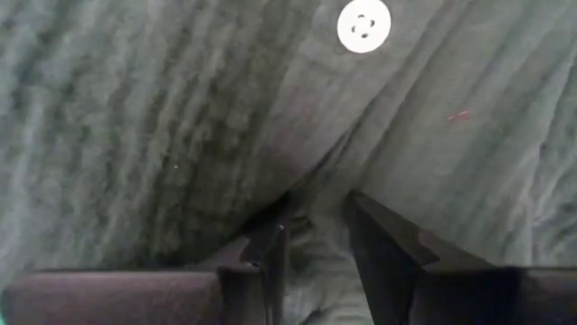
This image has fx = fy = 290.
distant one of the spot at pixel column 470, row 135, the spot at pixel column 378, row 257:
the spot at pixel column 470, row 135
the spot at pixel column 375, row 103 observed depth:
10 cm
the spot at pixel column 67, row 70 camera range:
9 cm
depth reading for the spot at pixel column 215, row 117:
10 cm
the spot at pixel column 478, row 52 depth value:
10 cm
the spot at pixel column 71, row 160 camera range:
10 cm
